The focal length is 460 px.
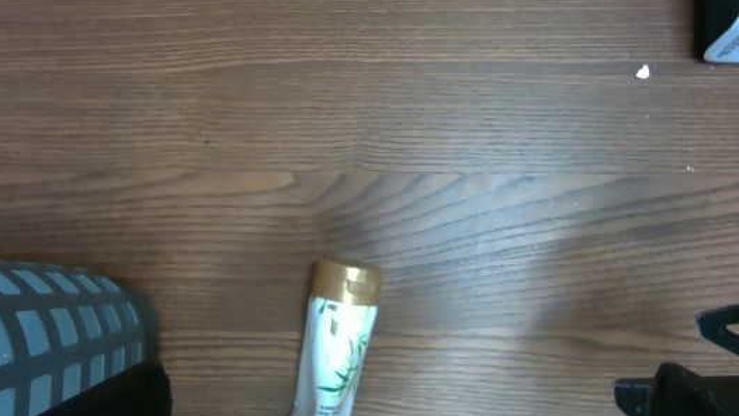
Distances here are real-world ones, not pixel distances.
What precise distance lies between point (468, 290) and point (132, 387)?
11.14 inches

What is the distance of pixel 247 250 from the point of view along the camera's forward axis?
0.356m

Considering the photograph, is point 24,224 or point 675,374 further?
point 24,224

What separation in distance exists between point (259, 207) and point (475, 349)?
0.198m

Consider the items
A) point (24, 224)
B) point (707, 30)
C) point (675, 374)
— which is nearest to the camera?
point (675, 374)

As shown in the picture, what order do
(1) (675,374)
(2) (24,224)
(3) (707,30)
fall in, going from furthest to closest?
(2) (24,224), (3) (707,30), (1) (675,374)

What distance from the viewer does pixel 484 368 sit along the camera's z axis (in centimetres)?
33.6

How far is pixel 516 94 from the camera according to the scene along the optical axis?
356 millimetres

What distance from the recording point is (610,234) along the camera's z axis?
341 mm

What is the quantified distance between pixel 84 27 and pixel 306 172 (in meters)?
0.212

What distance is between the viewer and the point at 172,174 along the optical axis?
0.366m

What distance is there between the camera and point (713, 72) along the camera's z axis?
1.142ft

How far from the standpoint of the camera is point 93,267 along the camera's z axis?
14.23 inches

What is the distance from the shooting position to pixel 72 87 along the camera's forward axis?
37.8 cm

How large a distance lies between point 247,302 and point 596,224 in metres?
0.275

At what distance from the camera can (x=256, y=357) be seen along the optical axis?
1.139ft

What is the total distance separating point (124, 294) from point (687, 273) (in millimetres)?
413

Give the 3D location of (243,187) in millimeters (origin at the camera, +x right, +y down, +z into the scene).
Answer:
(-96, -15, 361)

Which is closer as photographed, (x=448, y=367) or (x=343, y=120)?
(x=448, y=367)

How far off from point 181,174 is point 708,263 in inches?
16.40

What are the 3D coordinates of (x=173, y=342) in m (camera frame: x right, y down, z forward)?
(-0.147, 0.102, 0.352)

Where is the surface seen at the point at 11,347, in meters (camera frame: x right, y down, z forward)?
(-0.148, 0.058, 0.197)
